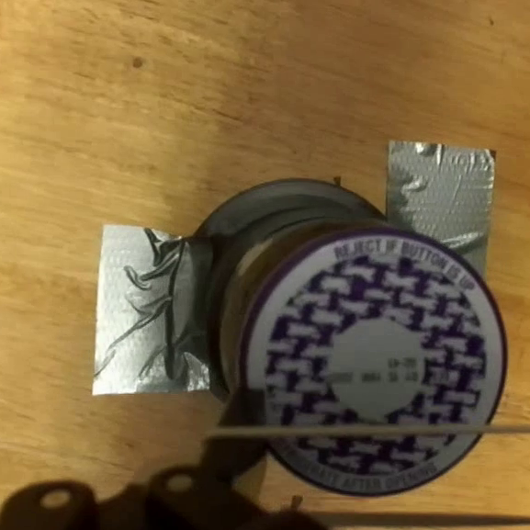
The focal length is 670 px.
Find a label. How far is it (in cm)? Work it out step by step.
Location: (373, 348)
Edge pixels: (329, 238), (423, 482)
Apparent span = sqrt((423 - 329)^2 + (482 - 238)^2) = 261 px
Physical span: about 6.4 cm
Depth = focal length * physical span / apparent span = 670 * 6.4 / 261 = 16.4 cm
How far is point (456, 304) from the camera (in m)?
0.159
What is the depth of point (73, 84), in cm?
26.4
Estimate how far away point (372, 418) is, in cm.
16.0
